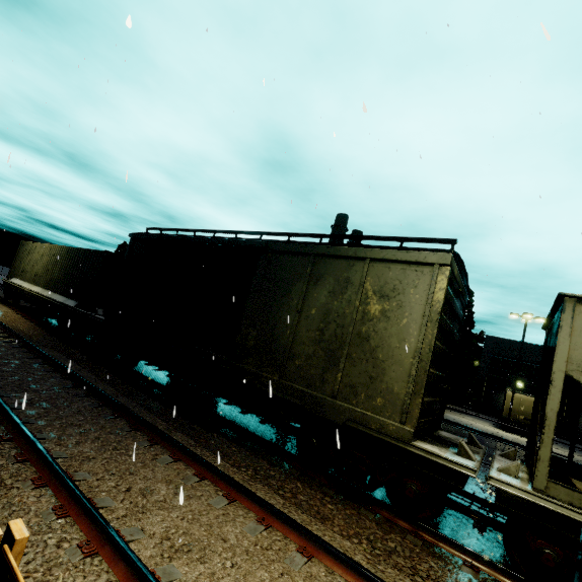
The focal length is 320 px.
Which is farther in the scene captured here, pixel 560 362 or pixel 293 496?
pixel 293 496

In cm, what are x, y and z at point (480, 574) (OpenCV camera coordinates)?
(282, 423, 481)

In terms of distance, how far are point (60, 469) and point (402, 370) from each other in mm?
5326

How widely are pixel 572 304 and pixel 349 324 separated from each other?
349cm

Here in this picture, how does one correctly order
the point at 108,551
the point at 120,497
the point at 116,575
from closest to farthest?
the point at 116,575, the point at 108,551, the point at 120,497

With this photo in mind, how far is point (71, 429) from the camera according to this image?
575cm

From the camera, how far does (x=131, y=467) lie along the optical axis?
5.03 meters

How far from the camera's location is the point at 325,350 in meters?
6.75

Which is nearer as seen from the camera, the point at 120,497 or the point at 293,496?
the point at 120,497

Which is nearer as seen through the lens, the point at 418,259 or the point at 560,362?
the point at 560,362

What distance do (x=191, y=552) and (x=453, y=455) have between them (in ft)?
13.9

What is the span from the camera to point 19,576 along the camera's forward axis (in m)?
1.46

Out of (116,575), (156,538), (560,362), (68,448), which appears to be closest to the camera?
(116,575)

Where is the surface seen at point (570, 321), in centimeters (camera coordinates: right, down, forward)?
(410, 46, 482)

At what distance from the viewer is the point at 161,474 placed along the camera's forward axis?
16.7 feet

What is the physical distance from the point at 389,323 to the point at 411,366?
0.86 metres

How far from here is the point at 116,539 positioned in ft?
10.4

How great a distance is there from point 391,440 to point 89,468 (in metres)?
4.83

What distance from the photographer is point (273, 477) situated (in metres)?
6.21

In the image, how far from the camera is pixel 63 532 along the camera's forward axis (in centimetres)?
334

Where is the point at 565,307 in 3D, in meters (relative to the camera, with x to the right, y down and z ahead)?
(4.08, 0.26, 4.89)

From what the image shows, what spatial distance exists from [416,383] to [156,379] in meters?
9.01

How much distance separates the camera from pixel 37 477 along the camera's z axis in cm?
403
